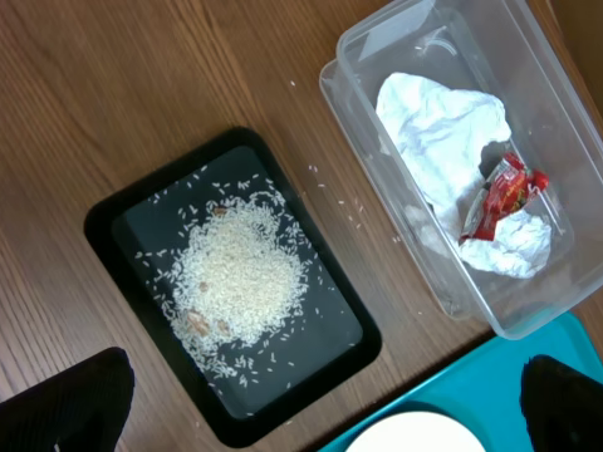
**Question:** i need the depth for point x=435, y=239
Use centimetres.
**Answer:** 39.4 centimetres

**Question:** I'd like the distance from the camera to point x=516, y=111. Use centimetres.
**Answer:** 44.4 centimetres

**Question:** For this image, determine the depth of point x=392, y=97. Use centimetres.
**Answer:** 43.0 centimetres

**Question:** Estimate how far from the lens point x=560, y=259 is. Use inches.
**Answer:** 17.6 inches

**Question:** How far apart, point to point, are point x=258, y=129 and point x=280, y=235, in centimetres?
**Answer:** 11.5 centimetres

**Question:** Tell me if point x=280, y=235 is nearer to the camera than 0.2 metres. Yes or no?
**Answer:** no

